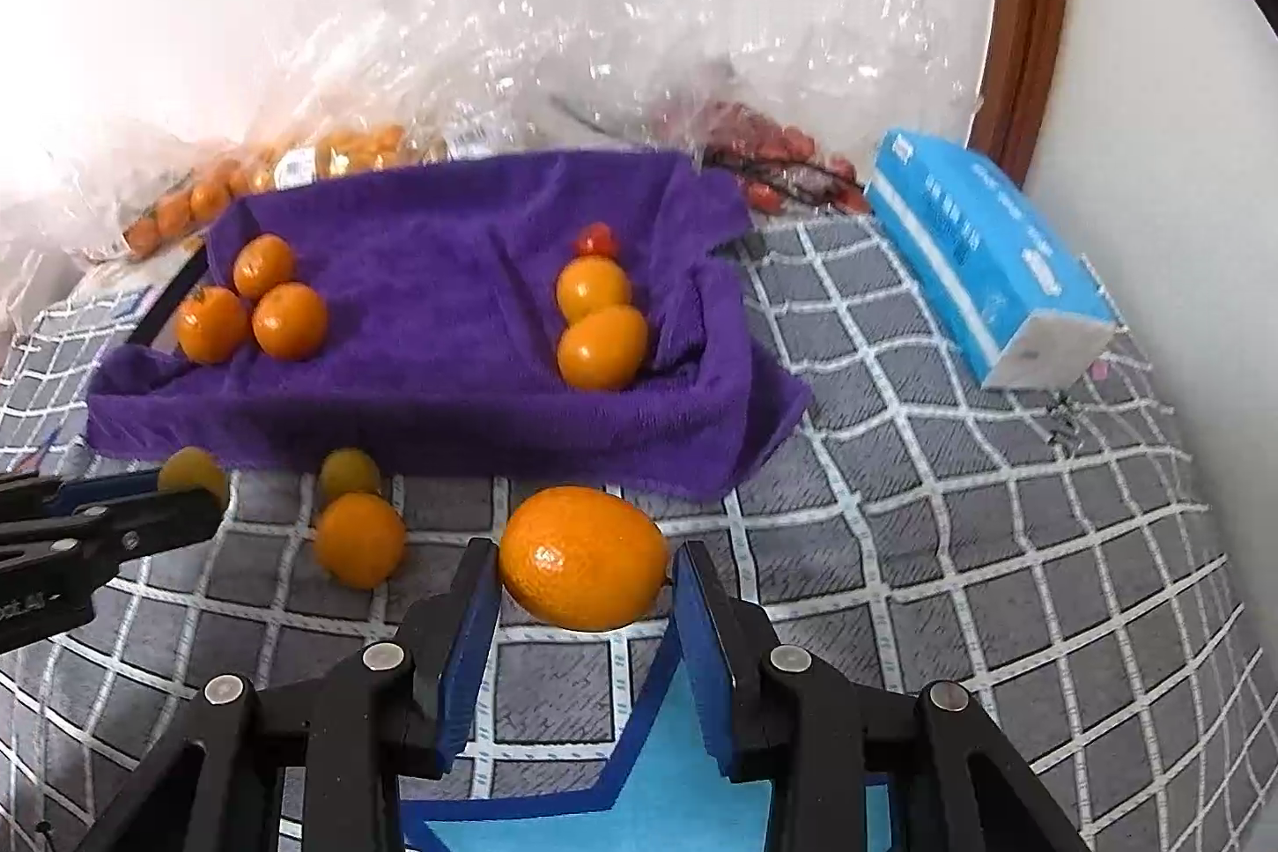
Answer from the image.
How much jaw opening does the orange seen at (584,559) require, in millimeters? 35 millimeters
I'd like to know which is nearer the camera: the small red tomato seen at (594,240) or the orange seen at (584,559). the orange
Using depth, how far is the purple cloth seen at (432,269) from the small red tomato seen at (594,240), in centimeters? 9.2 centimeters
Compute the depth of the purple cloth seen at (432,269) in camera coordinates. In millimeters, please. 285 millimeters
